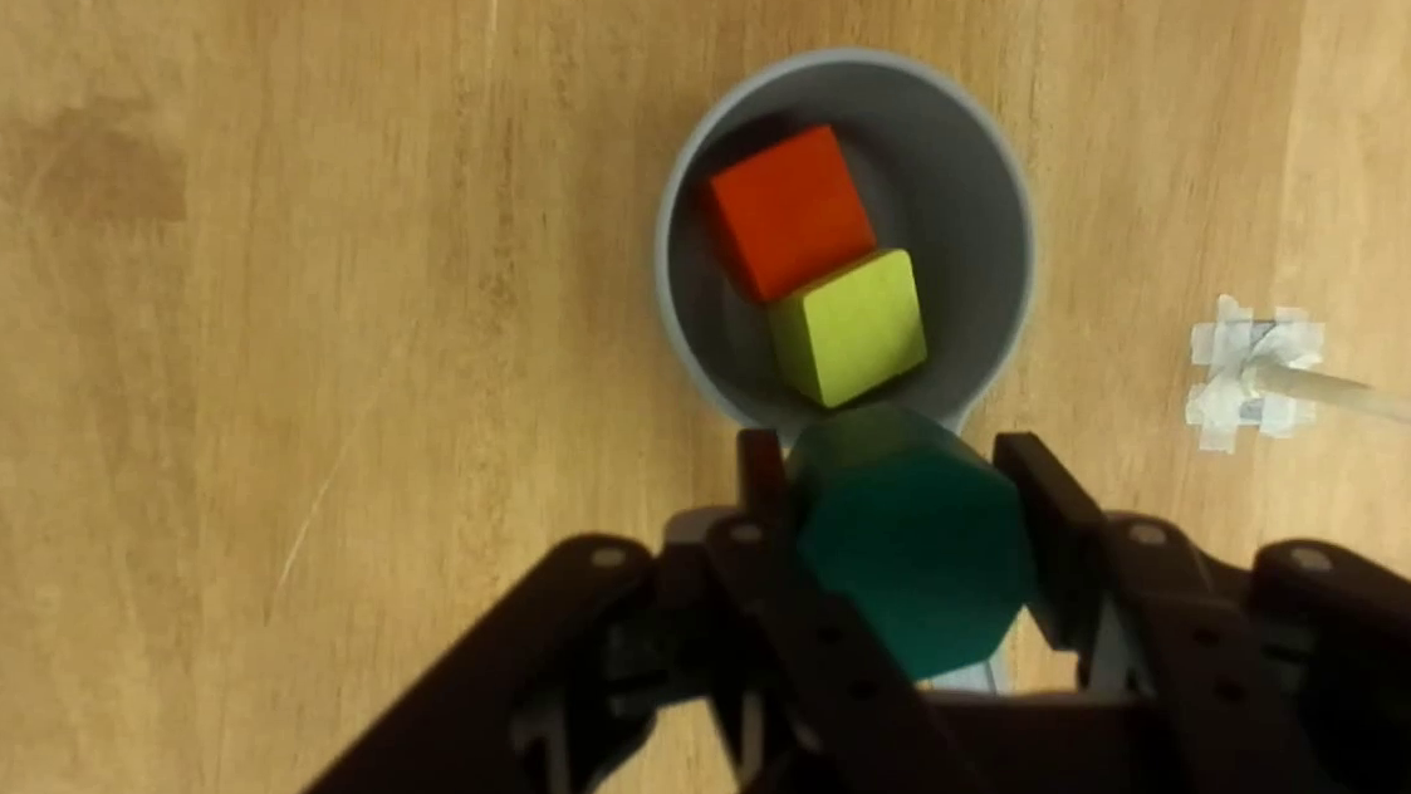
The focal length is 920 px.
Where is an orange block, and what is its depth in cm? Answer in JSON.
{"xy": [792, 212], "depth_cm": 22.0}
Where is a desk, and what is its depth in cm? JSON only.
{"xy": [290, 427], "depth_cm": 23.3}
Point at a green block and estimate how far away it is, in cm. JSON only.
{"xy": [916, 542], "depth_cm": 14.4}
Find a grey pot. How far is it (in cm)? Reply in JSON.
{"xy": [968, 216], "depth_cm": 22.5}
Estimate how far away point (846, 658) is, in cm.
9.3
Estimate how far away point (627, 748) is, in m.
0.119
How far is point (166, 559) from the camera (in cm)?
23.1
